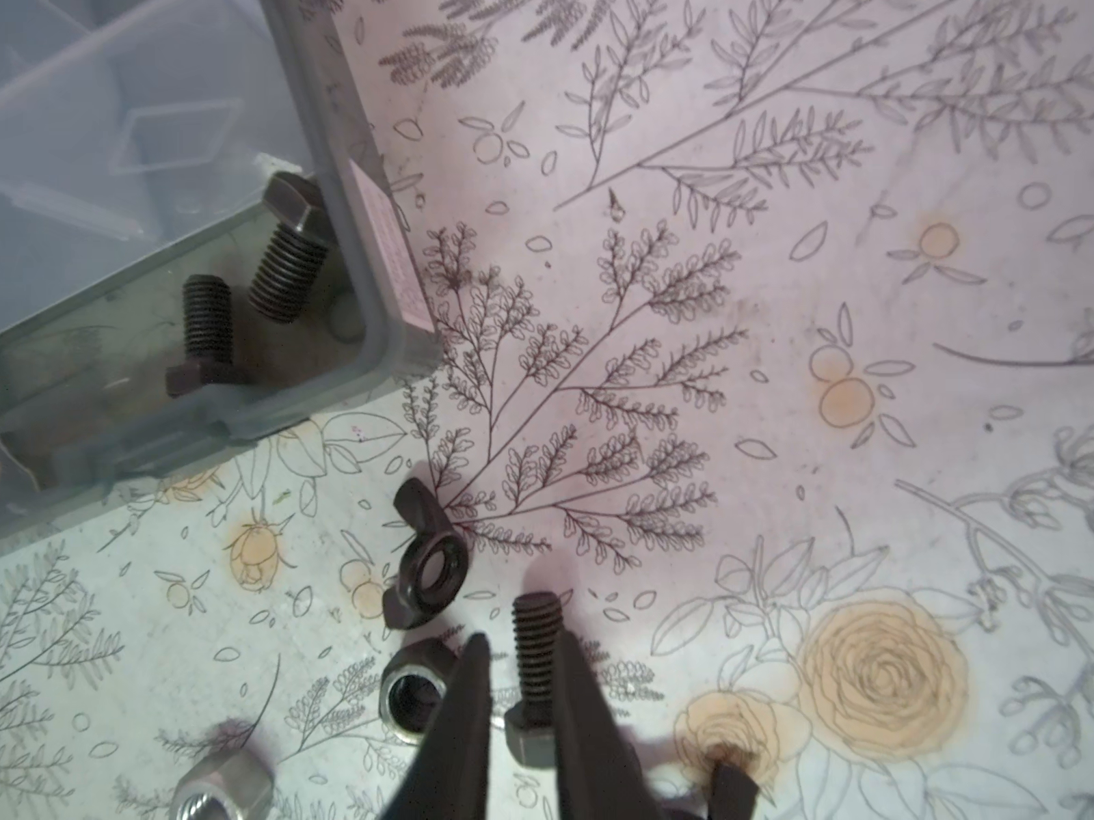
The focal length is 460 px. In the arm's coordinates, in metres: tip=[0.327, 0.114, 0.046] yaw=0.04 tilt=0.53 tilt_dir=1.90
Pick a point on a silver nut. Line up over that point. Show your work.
Silver nut: at (226, 787)
Going straight down, the gripper lands at: (535, 604)
Gap right in the image ≈ -0.088 m
Gap up in the image ≈ -0.052 m
Image right, in the arm's axes = (cos(yaw), sin(yaw)) = (cos(0.04), sin(0.04)) = (0.999, 0.040)
Image up, in the arm's axes = (-sin(yaw), cos(yaw)) = (-0.040, 0.999)
Move = gap right × image right + gap up × image up = -0.088 × (0.999, 0.040) + (-0.052) × (-0.040, 0.999) = (-0.086, -0.055) m
Target = tip + move = (0.327, 0.114) + (-0.086, -0.055) = (0.241, 0.059) m
Length of the move = √((-0.086)² + (-0.055)²) = 0.102 m
Lined up already (within 0.02 m)? 0.102 ≥ 0.02, so no
